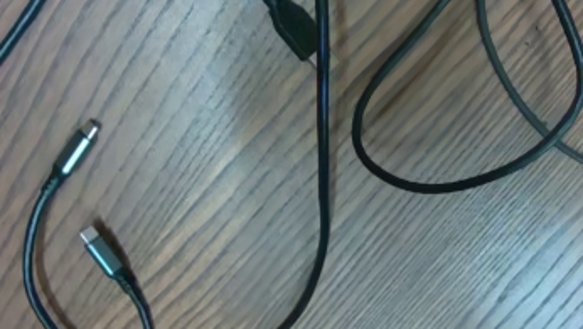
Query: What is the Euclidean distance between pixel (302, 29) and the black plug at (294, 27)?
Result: 4 mm
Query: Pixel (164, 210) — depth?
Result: 299 mm
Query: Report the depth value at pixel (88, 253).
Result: 306 mm
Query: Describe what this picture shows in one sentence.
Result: Several dark cables lie on a wood-grain surface, with two small metallic connectors at the lower left and a black connector near the top.
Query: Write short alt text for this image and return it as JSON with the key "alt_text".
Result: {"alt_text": "Dark cables, some with metallic connectors, lying on a wood-grain surface."}
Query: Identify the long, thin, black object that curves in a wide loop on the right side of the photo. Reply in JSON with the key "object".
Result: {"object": "cable"}
